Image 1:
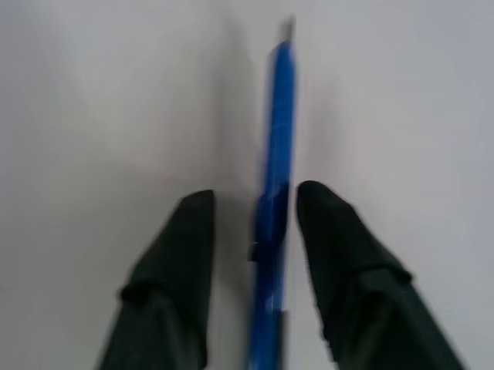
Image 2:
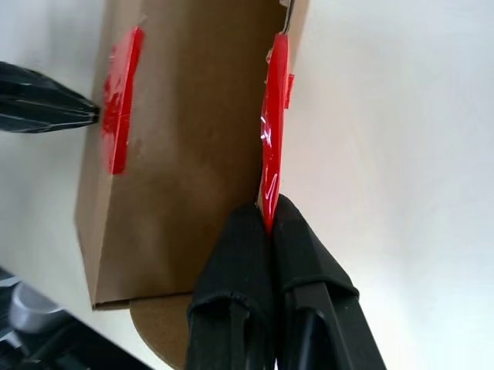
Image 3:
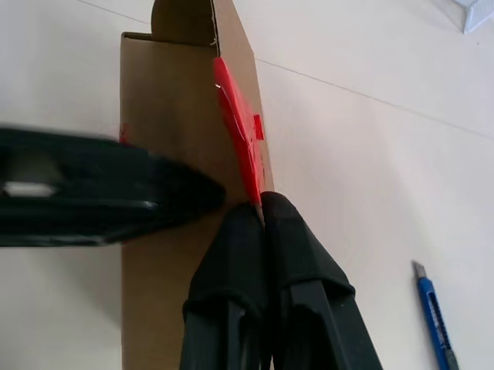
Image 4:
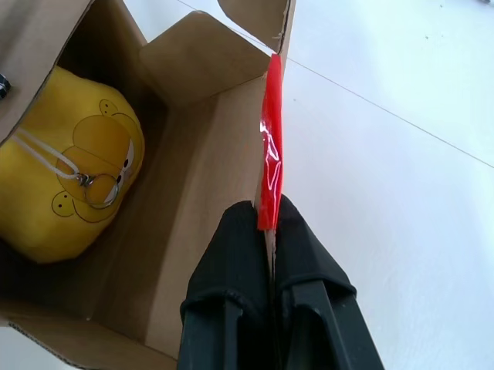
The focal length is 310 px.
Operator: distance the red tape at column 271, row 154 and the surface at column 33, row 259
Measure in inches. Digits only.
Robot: 5.7
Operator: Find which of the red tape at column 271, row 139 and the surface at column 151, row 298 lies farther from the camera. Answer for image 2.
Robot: surface at column 151, row 298
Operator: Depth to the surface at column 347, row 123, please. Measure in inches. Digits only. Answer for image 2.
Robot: 6.6
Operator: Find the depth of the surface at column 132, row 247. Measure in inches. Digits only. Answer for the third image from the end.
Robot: 4.0
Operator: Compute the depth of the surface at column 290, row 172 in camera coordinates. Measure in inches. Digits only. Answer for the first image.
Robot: 3.7
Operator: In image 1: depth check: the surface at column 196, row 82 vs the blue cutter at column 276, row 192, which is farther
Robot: surface at column 196, row 82
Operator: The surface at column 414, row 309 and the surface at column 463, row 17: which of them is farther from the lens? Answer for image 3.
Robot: surface at column 463, row 17
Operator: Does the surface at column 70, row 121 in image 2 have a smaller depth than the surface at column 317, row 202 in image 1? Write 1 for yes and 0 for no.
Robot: 0
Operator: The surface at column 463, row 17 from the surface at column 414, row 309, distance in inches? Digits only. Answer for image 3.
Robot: 16.9
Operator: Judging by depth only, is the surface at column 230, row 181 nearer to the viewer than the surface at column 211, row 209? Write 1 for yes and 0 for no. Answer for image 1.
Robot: 0
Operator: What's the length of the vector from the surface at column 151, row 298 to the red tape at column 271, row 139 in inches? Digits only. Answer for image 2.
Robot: 2.8
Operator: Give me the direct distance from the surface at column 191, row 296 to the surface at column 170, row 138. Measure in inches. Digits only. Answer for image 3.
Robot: 2.8
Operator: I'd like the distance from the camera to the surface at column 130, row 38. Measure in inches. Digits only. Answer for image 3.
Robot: 5.2
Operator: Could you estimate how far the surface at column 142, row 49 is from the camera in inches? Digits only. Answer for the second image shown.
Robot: 3.7
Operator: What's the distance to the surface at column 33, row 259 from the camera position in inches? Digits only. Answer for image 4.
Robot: 6.0
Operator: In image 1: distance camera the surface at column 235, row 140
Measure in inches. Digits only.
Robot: 4.4
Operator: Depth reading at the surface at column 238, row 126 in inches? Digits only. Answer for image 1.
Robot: 4.5
